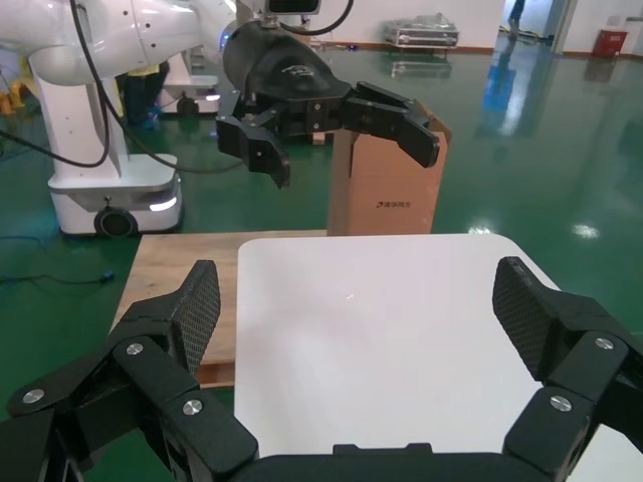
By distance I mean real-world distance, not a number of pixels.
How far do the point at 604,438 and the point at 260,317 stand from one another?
1.602 ft

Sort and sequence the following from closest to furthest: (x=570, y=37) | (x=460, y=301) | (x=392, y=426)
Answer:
(x=392, y=426), (x=460, y=301), (x=570, y=37)

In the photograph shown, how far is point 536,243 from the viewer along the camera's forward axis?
2171mm

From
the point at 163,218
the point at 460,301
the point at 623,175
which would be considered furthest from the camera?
the point at 623,175

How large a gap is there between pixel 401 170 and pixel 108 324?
1187 millimetres

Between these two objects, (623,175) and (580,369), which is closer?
(580,369)

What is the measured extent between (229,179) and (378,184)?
1.575 metres

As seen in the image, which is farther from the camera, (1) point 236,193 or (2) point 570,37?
(2) point 570,37

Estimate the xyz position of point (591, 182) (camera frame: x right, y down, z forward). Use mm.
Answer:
(1735, -379, 2763)

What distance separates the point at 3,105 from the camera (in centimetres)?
333.9

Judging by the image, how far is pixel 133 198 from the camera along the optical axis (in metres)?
2.008

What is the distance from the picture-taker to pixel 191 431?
77 millimetres

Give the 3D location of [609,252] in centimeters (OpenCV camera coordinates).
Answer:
(141.6, 5.6, 210.6)

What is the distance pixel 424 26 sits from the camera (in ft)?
17.701

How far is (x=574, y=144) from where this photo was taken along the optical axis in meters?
3.319

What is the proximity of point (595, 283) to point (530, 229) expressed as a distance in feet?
1.518

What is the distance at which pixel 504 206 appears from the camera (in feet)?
8.146

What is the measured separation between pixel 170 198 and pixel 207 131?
56.42 inches

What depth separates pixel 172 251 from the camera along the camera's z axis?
6.152ft

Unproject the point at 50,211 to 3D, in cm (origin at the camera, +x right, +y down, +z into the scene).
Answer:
(-141.4, -15.5, 230.9)

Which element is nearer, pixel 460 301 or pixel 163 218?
pixel 460 301

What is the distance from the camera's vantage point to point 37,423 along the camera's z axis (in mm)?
81

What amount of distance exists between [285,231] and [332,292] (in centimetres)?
137.9
